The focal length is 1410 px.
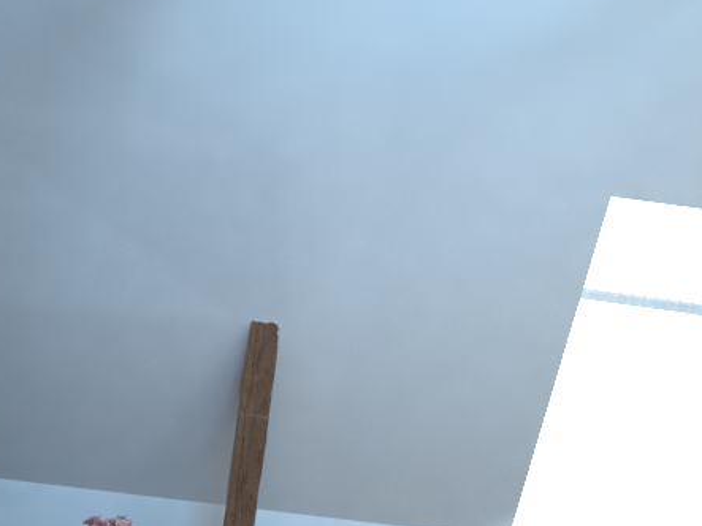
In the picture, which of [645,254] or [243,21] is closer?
[243,21]

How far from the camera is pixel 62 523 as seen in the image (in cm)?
750

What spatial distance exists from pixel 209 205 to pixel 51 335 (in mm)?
1110

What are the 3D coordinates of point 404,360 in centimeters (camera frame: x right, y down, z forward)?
(27, 50, 716)

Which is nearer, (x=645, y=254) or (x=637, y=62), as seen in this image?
(x=637, y=62)

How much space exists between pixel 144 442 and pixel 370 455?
3.94ft

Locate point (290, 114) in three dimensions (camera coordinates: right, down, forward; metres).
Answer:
(-0.28, -0.67, 6.48)

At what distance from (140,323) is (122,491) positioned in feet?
3.60

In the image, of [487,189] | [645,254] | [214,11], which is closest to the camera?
[214,11]

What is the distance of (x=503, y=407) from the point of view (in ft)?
24.0

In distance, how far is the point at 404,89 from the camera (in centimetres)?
643

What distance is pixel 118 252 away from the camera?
6.82m

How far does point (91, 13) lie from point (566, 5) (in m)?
2.08

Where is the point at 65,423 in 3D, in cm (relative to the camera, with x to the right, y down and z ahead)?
(-150, 85, 732)

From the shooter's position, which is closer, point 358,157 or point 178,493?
point 358,157

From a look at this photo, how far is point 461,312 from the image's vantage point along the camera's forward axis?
702 cm

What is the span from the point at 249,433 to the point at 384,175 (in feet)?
4.85

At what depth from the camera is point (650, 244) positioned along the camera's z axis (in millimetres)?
7595

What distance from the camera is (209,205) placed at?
6699 mm

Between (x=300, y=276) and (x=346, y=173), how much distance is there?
0.60m

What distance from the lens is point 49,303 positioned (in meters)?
6.95

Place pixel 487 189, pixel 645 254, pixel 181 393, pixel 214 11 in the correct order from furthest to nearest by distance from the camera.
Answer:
pixel 645 254 → pixel 181 393 → pixel 487 189 → pixel 214 11

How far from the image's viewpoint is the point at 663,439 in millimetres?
24376
